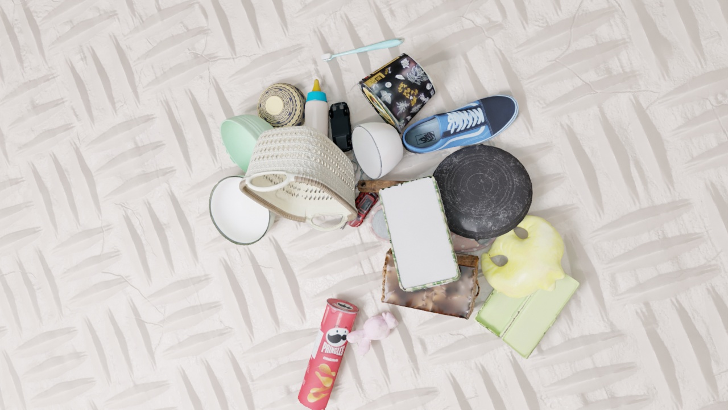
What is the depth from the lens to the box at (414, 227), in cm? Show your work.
Edge pixels: (407, 181), (431, 287)
Real size parallel to the image plane ~ 20.5 cm
Size in the image = sqrt((431 - 407)**2 + (287 - 181)**2) = 109 px
Focal length ~ 520 px
Distance from the camera = focal length * real size / size in the image = 520 * 20.5 / 109 = 97.8 cm
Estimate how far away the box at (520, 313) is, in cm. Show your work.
Edge pixels: (567, 274), (513, 349)
Real size parallel to the image plane ~ 18.6 cm
Size in the image = sqrt((567 - 513)**2 + (349 - 274)**2) = 92 px
Distance from the camera = focal length * real size / size in the image = 520 * 18.6 / 92 = 105.1 cm
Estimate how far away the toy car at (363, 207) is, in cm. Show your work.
Edge pixels: (372, 192), (349, 226)
Real size parallel to the image plane ~ 8.6 cm
Size in the image = sqrt((372 - 349)**2 + (226 - 192)**2) = 41 px
Distance from the camera = focal length * real size / size in the image = 520 * 8.6 / 41 = 109.1 cm
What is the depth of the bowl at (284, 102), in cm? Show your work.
Edge pixels: (257, 105), (305, 105)
Real size parallel to the image plane ~ 10.4 cm
Size in the image = 305 - 257 = 48 px
Distance from the camera = focal length * real size / size in the image = 520 * 10.4 / 48 = 112.7 cm
